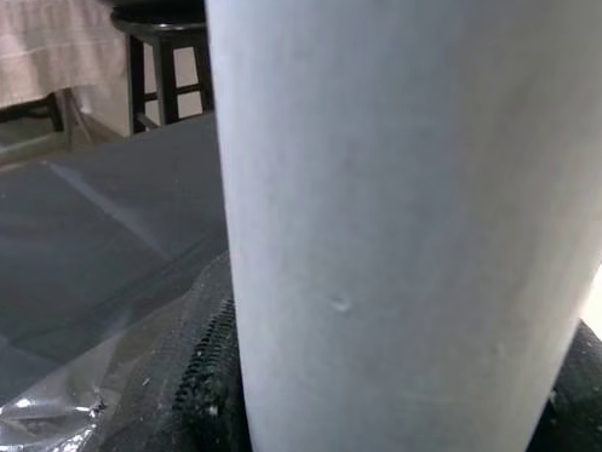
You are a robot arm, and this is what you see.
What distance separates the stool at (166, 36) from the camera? 81.2 centimeters
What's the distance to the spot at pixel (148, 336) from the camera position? 21.6 centimeters
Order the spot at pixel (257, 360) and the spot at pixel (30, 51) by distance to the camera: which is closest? the spot at pixel (257, 360)
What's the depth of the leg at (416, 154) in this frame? 4.3 centimeters
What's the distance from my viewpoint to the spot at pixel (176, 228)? 27.6 centimeters
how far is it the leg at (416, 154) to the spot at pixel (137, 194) 28.2 centimeters
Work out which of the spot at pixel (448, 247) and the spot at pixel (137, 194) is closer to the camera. the spot at pixel (448, 247)
